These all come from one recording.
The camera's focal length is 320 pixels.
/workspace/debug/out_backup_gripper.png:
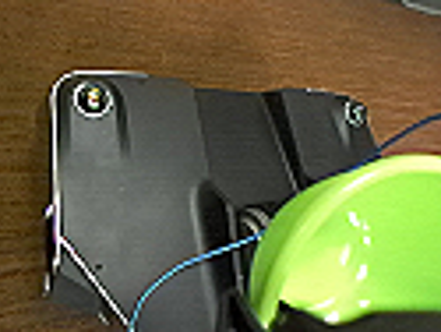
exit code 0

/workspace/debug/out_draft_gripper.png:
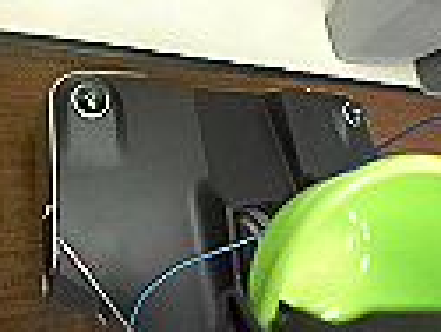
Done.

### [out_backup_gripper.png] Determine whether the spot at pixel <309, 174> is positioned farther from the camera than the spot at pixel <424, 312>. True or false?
true

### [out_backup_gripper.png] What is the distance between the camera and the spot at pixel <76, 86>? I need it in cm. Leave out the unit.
45.5

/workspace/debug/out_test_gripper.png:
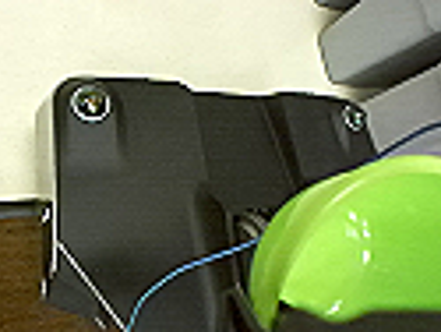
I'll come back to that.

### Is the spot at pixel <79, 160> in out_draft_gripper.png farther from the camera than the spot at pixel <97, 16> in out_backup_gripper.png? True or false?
false

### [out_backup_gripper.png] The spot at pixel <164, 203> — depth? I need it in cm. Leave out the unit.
46.1

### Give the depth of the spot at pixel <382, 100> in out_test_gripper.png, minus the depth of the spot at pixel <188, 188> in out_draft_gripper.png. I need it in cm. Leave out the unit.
47.4

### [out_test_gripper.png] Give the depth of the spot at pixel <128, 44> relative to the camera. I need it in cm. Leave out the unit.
83.9

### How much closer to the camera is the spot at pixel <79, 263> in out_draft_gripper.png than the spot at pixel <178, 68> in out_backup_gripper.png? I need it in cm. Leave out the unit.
40.1

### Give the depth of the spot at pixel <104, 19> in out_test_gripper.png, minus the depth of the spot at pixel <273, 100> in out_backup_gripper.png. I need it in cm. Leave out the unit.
14.1

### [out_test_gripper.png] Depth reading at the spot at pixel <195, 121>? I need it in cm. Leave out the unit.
53.4

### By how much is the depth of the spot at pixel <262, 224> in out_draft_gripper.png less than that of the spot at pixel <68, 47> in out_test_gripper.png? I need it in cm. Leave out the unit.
34.0

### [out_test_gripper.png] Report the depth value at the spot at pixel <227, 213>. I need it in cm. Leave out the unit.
44.3

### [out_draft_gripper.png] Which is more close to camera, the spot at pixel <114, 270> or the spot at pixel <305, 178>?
spot at pixel <114, 270>

